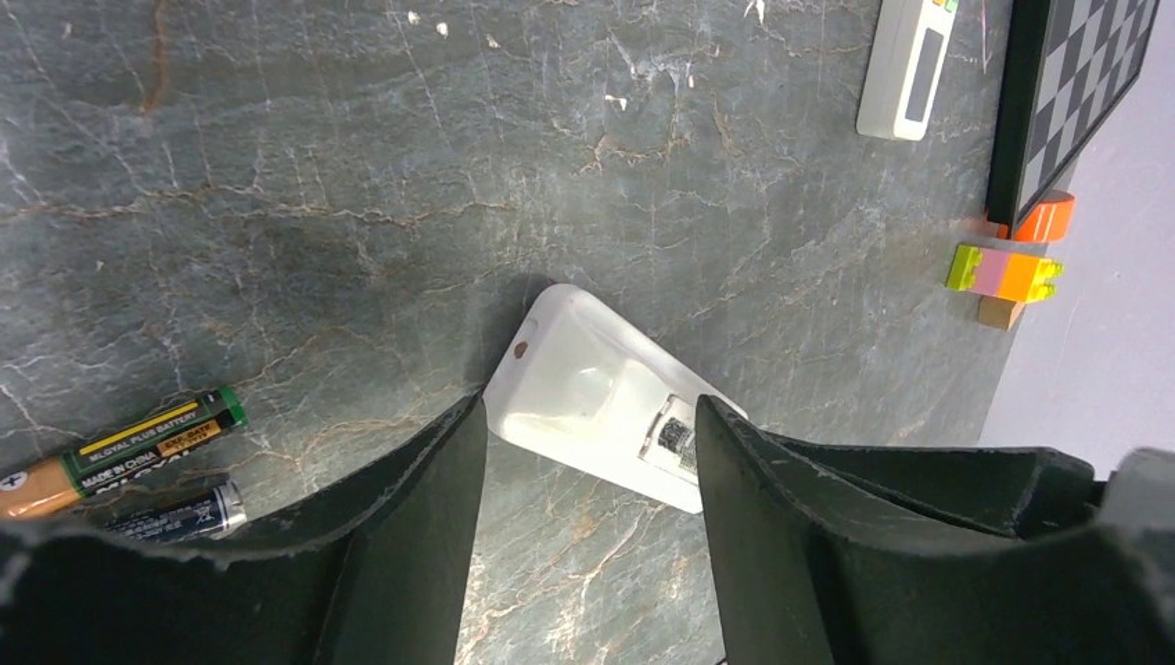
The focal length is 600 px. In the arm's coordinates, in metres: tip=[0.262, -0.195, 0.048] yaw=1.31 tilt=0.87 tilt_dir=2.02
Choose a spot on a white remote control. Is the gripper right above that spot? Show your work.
White remote control: pixel (895, 58)
Going straight down, the gripper lands at: (529, 378)
Gap right in the picture ≈ 0.198 m
Gap up in the picture ≈ 0.090 m
Picture right, in the arm's axes = (cos(yaw), sin(yaw)) = (cos(1.31), sin(1.31)) = (0.258, 0.966)
Picture up, in the arm's axes = (-sin(yaw), cos(yaw)) = (-0.966, 0.258)
Move = gap right * picture right + gap up * picture up = 0.198 * (0.258, 0.966) + 0.090 * (-0.966, 0.258) = (-0.036, 0.214) m
Target = tip + move = (0.262, -0.195) + (-0.036, 0.214) = (0.226, 0.019) m
Length of the move = sqrt((-0.036)^2 + 0.214^2) = 0.217 m
Lined up (within 0.02 m)? 0.217 >= 0.02, so no
